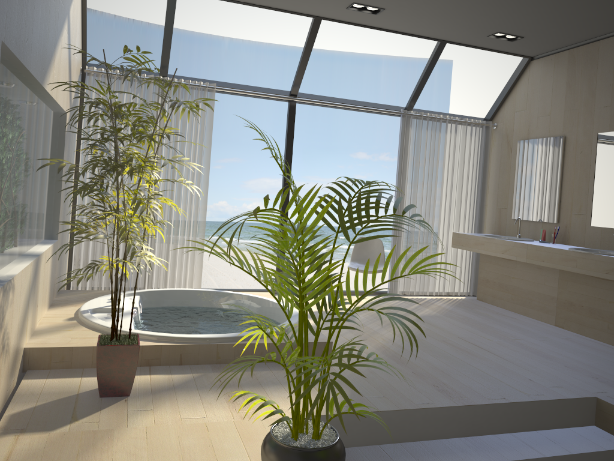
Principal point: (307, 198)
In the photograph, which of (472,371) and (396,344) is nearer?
(472,371)

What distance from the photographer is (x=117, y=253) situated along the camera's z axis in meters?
2.66

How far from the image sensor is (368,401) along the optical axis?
9.27 ft

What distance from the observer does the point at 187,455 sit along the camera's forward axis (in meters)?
2.12

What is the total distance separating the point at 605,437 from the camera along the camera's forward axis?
3.01m

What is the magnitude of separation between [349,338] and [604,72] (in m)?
3.40

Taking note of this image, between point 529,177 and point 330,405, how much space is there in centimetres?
465

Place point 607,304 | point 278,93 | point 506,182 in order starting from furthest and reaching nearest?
point 506,182 > point 278,93 > point 607,304

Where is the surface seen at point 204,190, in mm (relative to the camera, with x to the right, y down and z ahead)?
(-1020, -80, 5265)

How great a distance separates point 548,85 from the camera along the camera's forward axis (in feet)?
18.2

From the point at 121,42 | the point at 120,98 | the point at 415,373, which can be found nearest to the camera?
the point at 415,373

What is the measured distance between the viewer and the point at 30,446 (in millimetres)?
2102

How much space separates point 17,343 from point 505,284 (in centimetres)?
475

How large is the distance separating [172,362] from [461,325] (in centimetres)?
277

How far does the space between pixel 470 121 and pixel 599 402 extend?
371cm

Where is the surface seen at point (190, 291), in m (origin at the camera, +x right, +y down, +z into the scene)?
(-1.03, 0.82, 4.71)

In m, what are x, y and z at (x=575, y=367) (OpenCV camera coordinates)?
(1.90, 1.19, 3.76)

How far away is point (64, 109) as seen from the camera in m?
3.88

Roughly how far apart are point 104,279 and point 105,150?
2.75 m

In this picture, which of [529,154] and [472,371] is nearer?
[472,371]

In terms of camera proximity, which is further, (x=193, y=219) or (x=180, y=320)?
(x=193, y=219)

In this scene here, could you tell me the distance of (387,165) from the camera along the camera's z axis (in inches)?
643

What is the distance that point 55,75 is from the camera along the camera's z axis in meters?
3.33
